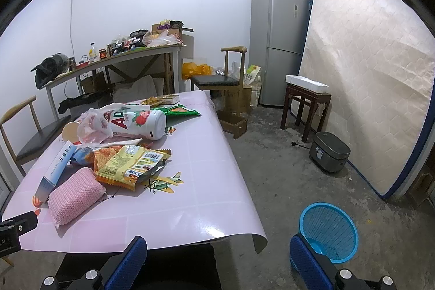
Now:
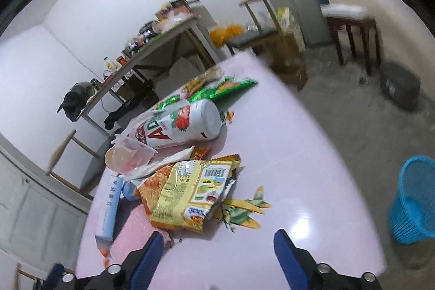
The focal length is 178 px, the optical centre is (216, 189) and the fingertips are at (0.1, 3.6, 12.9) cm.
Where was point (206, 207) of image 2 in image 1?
[142, 171]
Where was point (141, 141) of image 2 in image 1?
[105, 123]
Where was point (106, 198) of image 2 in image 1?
[59, 155]
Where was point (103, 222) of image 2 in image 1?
[53, 170]
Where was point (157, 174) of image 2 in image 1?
[110, 148]
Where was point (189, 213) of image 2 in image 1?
[129, 172]
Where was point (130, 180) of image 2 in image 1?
[87, 146]
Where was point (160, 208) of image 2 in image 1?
[107, 167]
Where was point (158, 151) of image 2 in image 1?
[112, 136]
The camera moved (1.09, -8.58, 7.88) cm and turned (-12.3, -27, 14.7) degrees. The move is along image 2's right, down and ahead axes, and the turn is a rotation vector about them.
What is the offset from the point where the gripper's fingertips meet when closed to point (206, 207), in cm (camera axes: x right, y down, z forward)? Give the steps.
Match in image 1: (142, 171)
Lens distortion: small
With the camera's turn undone = (142, 171) rotated by (12.3, 27, -14.7) degrees = (221, 142)
Shift in y = 142 − 207 = -65 px
Pixels from centre = 142 − 189 = -47 px
Depth = (focal length × move down − pixels from centre × move ahead) ÷ shift = (178 × (-8.58) − (-47) × 7.88) ÷ (-65) = (-1527.24 − (-370.36)) ÷ (-65) = -1156.88 ÷ (-65) = 17.8 cm
Right of the camera = (x − centre x) × depth ÷ focal length = (206 − 216) × 17.8 ÷ 178 = -1.0 cm
Down from the camera = (y − centre y) × depth ÷ focal length = (207 − 189) × 17.8 ÷ 178 = 1.8 cm
From the fingertips = (right, down, depth) − fingertips = (-1.0, 1.8, 17.8) − (0.1, 3.6, 12.9) = (-1.1, -1.8, 4.9) cm
Is that point where the fingertips would close? no
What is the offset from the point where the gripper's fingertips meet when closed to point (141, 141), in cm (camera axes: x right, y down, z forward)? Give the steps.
Match in image 1: (105, 123)
Lens distortion: too large to triangulate
Depth ≈ 29.1 cm
Right of the camera ≈ -13.4 cm
Down from the camera ≈ -8.5 cm
From the fingertips = (right, down, depth) − fingertips = (-13.4, -8.5, 29.1) − (0.1, 3.6, 12.9) = (-13.5, -12.1, 16.2) cm
Is that point where the fingertips would close? no
